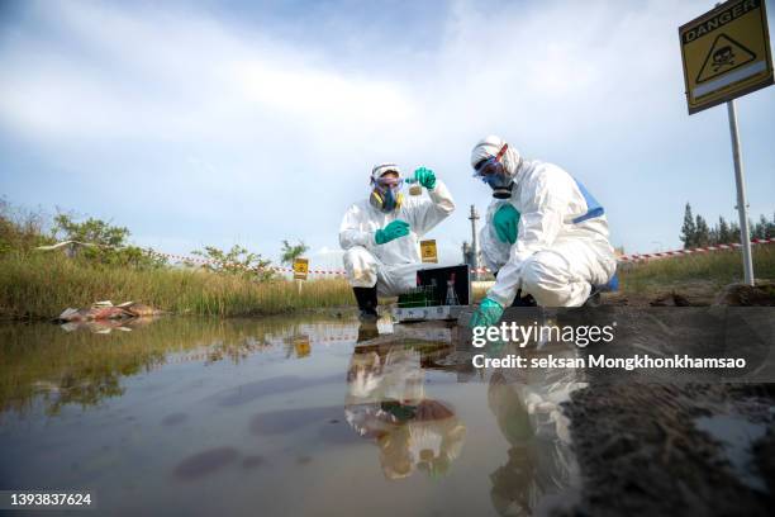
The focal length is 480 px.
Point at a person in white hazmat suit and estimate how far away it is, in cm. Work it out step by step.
Location: (540, 235)
Endpoints: (494, 136), (565, 306)
Size in pixels = sqrt((565 - 494)^2 + (306 - 136)^2) = 184 px
Real size: about 97.4 cm
Depth = focal length * real size / size in pixels = 480 * 97.4 / 184 = 254.1 cm
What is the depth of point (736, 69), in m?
3.386
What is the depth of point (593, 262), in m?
2.566
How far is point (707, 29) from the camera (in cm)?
350.3
